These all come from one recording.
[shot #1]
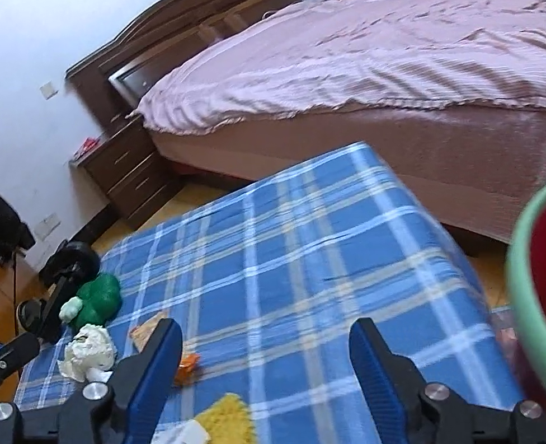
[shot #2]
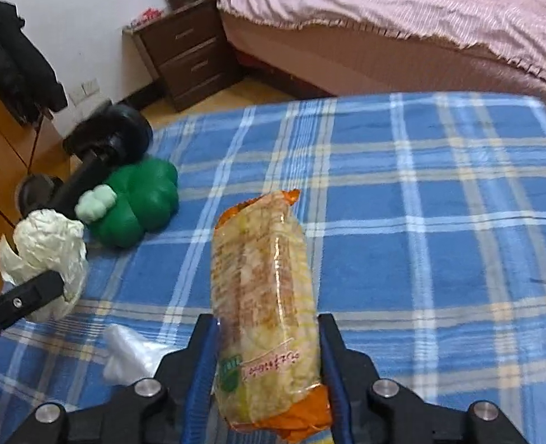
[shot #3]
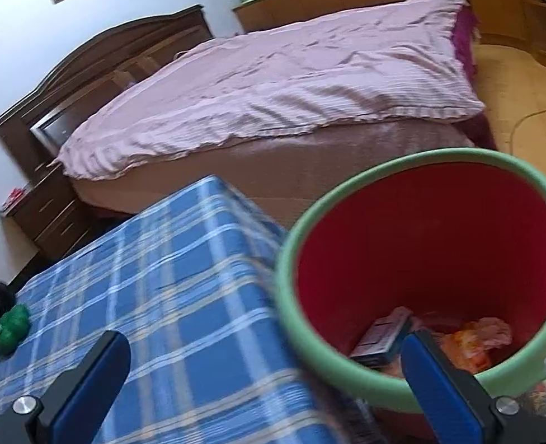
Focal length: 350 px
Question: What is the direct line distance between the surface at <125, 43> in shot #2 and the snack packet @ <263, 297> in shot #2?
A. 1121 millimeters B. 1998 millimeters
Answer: B. 1998 millimeters

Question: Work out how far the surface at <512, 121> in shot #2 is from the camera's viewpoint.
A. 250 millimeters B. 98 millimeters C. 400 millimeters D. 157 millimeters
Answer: A. 250 millimeters

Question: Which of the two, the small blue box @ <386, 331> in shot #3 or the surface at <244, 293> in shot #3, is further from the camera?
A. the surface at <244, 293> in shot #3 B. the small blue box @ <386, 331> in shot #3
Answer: B. the small blue box @ <386, 331> in shot #3

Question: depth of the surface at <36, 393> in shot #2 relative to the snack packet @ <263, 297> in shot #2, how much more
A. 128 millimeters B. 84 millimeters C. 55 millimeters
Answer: B. 84 millimeters

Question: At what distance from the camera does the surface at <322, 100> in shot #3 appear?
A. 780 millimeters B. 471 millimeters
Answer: A. 780 millimeters

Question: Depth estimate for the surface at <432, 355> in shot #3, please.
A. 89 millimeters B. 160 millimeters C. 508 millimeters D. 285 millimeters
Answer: A. 89 millimeters

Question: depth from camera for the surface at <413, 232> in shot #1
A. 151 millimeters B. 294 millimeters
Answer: B. 294 millimeters

